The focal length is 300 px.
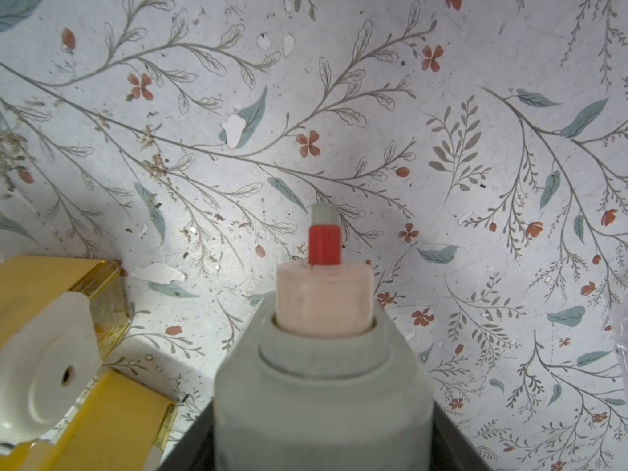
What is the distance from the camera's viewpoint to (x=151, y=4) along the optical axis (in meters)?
0.141

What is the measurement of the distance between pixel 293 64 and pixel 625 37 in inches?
6.98

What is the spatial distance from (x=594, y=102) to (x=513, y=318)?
5.60 inches

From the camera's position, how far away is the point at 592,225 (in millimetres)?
192

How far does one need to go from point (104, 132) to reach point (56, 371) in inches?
4.33

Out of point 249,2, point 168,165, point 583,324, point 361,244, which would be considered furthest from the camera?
point 583,324

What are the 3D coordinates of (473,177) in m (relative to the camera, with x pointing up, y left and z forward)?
(0.033, -0.097, 0.177)

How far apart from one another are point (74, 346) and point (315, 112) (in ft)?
0.533

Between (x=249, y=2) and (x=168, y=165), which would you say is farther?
(x=168, y=165)

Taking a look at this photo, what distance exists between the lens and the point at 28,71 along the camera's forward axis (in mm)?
149

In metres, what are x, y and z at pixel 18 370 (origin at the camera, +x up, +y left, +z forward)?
(-0.051, 0.119, 0.125)

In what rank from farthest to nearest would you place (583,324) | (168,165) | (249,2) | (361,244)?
(583,324)
(361,244)
(168,165)
(249,2)

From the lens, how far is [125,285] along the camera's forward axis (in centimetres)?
19.4

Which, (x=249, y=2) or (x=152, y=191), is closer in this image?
(x=249, y=2)

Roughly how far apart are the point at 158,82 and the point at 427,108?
0.457 feet

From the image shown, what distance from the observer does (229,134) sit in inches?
6.42

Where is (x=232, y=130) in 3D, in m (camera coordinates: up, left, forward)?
(0.052, 0.043, 0.162)

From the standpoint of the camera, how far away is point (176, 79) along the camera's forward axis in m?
0.153

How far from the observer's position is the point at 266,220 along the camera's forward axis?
0.182m

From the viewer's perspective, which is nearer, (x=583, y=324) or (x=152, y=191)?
(x=152, y=191)

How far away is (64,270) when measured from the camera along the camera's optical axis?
17.4 centimetres

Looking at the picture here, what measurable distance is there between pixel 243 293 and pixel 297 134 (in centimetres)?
10.2

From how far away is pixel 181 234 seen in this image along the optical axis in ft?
0.600
